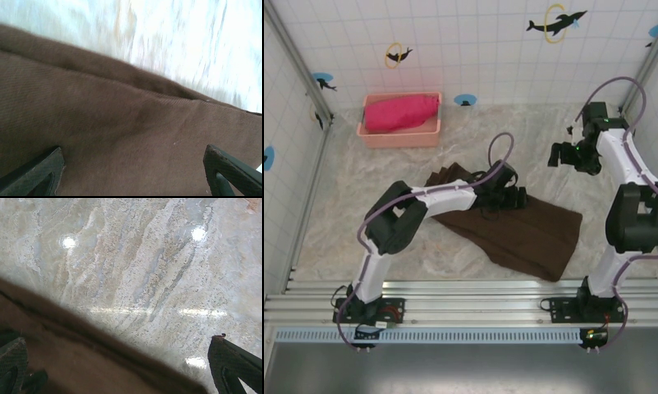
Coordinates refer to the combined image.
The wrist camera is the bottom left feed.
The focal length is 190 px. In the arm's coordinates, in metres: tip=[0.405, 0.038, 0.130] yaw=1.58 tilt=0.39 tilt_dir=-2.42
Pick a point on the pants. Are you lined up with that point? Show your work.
Pants: pixel (39, 350)
Where the gripper would land: (145, 291)
Offset right in the picture ~ -0.135 m
Offset up in the picture ~ -0.082 m
Picture right, in the arm's axes = (cos(yaw), sin(yaw)) = (cos(1.58), sin(1.58)) = (-0.009, 1.000)
Picture up, in the arm's axes = (-sin(yaw), cos(yaw)) = (-1.000, -0.009)
Move = offset right * picture right + offset up * picture up = -0.135 * (-0.009, 1.000) + (-0.082) * (-1.000, -0.009) = (0.083, -0.134) m
New position = tip + move = (0.405, 0.038) + (0.083, -0.134) = (0.488, -0.096) m
Distance to move = sqrt(0.083**2 + (-0.134)**2) = 0.158 m
Lined up (within 0.02 m)? 0.158 >= 0.02, so no
